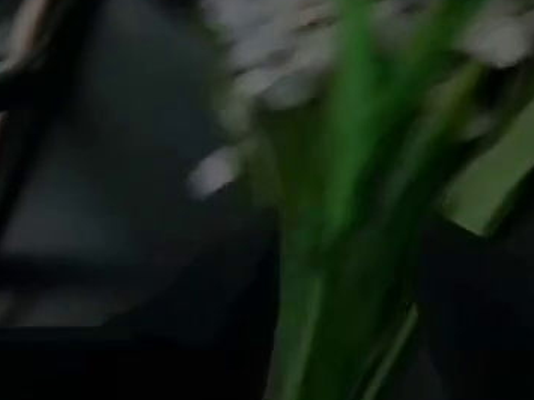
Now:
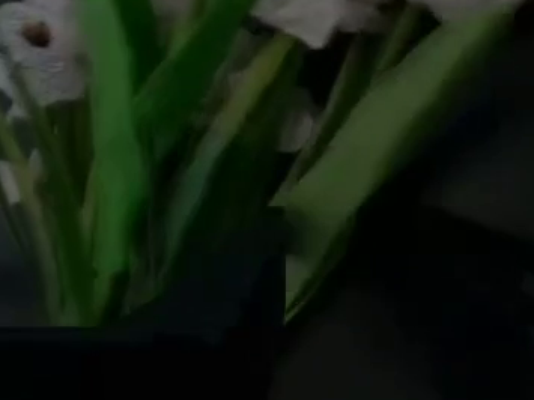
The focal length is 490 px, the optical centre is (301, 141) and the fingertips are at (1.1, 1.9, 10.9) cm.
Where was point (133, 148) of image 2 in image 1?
[361, 138]
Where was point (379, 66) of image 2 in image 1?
out of view
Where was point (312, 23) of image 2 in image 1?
[502, 51]
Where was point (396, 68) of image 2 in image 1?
out of view
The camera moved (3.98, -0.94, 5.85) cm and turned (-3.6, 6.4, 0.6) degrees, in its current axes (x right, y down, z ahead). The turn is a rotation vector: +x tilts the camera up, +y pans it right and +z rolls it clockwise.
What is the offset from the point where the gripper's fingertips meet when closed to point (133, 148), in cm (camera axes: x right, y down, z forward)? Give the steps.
Match in image 1: (361, 138)
Lens distortion: small
With the camera's turn undone = (361, 138) rotated by (3.6, -6.4, -0.6) degrees = (306, 107)
Disparity in x = 306 - 133 = 173 px
Pixels from centre = 306 - 301 = 5 px
Depth = (focal length · move right - pixels from centre · move ahead) / disparity = (490 · 3.98 - 5 · 5.85) / 173 = (1950.2 - 29.25) / 173 = 1920.95 / 173 = 11.1 cm
Right of the camera = (x - centre x) · depth / focal length = (133 - 301) · 11.1 / 490 = -3.8 cm
Down from the camera = (y - centre y) · depth / focal length = (148 - 141) · 11.1 / 490 = 0.2 cm
Offset = (right, down, depth) - fingertips = (-3.8, 0.2, 11.1) - (1.1, 1.9, 10.9) = (-4.9, -1.7, 0.2) cm
Between the fingers? maybe
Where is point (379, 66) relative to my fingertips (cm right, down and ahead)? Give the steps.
Match in image 1: out of view, so can't triangulate
Depth by eye ≈ 9.8 cm
Right of the camera = (x - centre x) · depth / focal length = (379 - 301) · 9.8 / 490 = 1.6 cm
Down from the camera = (y - centre y) · depth / focal length = (66 - 141) · 9.8 / 490 = -1.5 cm
Offset = (right, down, depth) - fingertips = (1.6, -1.5, 9.8) - (1.1, 1.9, 10.9) = (0.5, -3.4, -1.1) cm
Between the fingers? no
